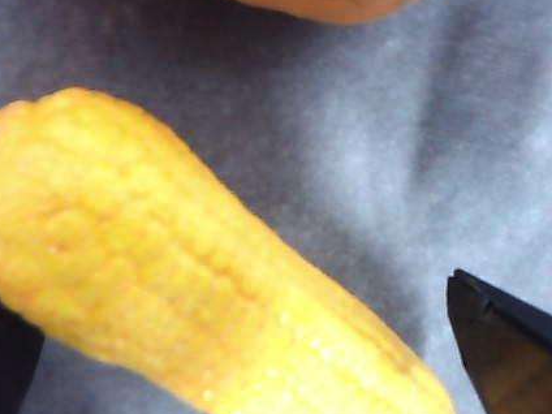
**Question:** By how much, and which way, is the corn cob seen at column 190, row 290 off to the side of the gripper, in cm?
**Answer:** 1.1 cm to the left

